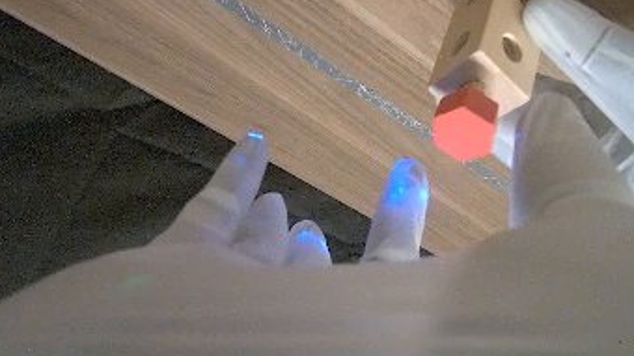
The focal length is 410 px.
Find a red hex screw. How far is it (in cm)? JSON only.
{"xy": [465, 123], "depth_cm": 14.9}
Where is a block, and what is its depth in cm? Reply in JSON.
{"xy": [495, 28], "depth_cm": 14.8}
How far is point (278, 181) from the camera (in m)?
0.626
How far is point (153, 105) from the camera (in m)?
0.568
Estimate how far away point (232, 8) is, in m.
0.362
